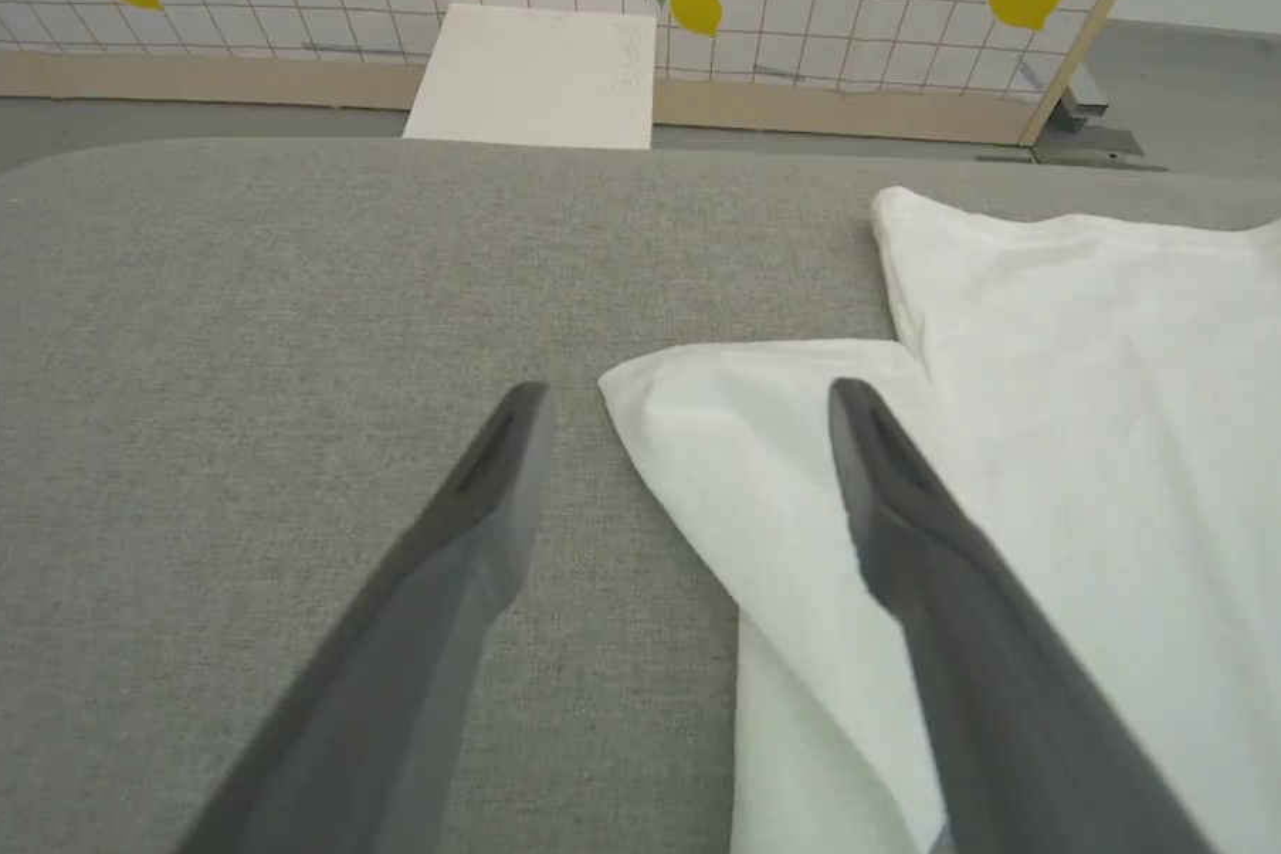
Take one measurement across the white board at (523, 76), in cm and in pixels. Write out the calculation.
Real size ≈ 21.9 cm
Opposite edges: (426, 70), (651, 85)
Size in pixels = √((651 - 426)² + (85 - 70)²) = 225 px
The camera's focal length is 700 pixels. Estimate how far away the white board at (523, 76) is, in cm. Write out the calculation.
Distance from the camera = focal length · real size / size in pixels = 700 · 21.9 / 225 = 68.1 cm
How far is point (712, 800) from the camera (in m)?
0.165
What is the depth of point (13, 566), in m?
0.194
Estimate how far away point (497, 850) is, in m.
0.158
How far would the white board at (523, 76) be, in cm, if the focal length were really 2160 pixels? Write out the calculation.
Distance from the camera = focal length · real size / size in pixels = 2160 · 21.9 / 225 = 210.2 cm
